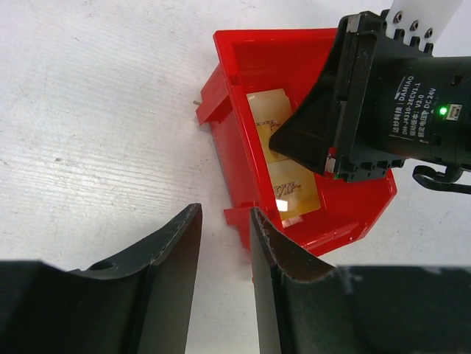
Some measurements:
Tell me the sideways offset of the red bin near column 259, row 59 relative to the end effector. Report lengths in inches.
right: 0.9 inches

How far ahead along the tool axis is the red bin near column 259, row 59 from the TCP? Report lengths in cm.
13.3 centimeters

